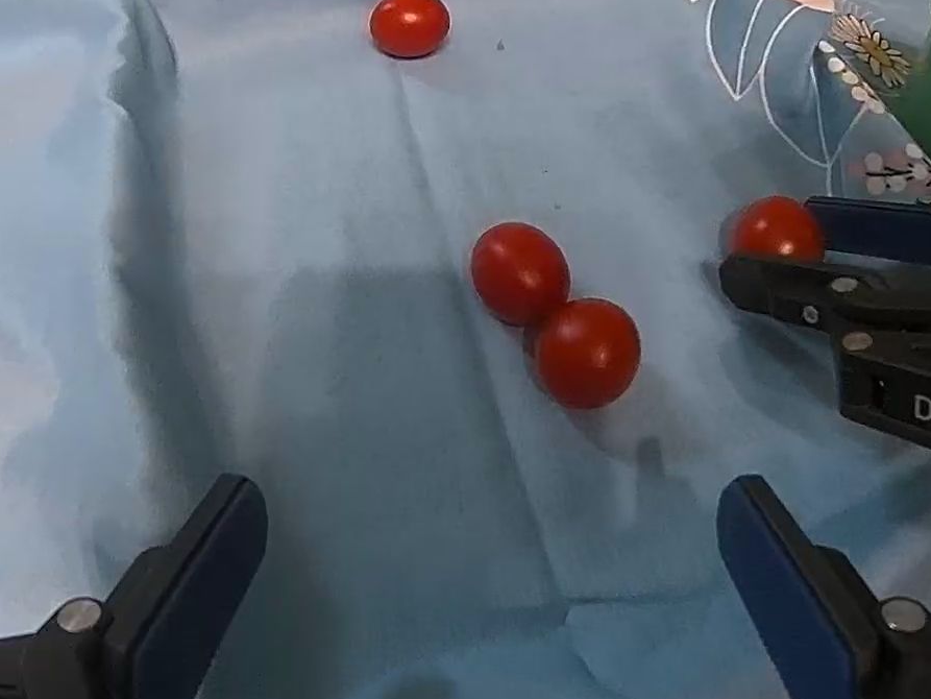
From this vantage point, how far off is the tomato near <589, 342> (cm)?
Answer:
15.8 cm.
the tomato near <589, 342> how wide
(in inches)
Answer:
1.1 in.
